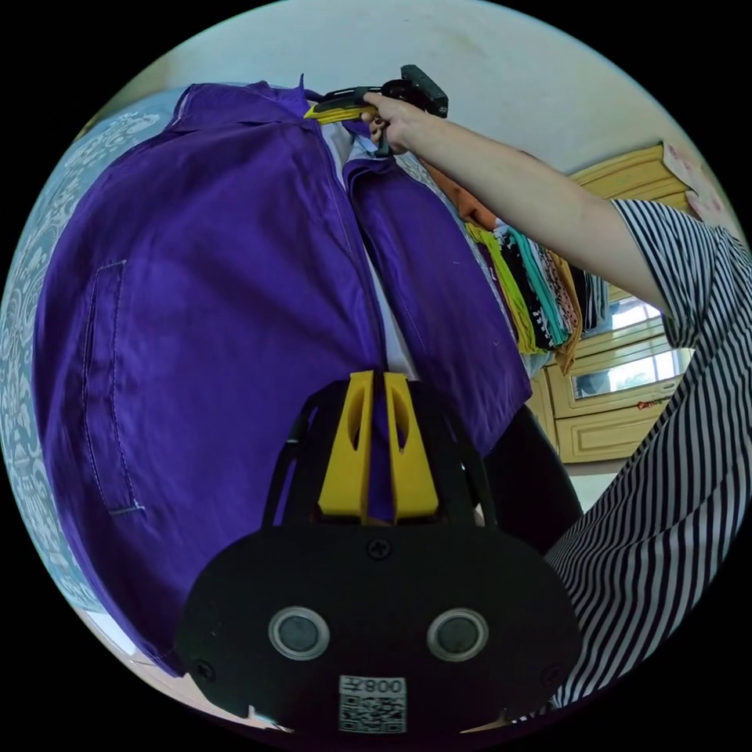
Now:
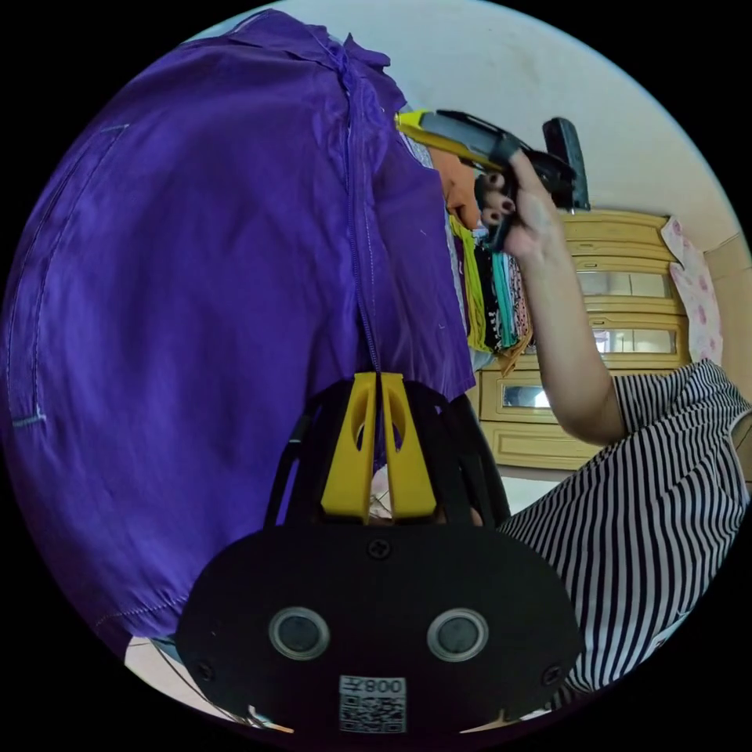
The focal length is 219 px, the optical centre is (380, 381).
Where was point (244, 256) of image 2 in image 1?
[271, 360]
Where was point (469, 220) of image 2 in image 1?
[487, 222]
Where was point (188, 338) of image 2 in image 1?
[243, 439]
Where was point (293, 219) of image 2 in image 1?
[304, 308]
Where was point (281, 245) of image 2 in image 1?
[300, 337]
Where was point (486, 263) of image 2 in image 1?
[516, 261]
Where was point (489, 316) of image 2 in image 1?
[534, 317]
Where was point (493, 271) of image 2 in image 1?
[526, 267]
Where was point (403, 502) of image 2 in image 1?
on the gripper
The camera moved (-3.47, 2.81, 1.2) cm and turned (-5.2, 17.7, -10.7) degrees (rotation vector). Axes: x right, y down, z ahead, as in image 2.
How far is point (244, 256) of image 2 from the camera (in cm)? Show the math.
Same point in image 1: (271, 360)
Lens distortion: too large to triangulate
Estimated depth ≈ 10.3 cm
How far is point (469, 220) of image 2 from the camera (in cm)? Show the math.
Same point in image 1: (487, 222)
Lens distortion: too large to triangulate
Estimated depth ≈ 54.3 cm
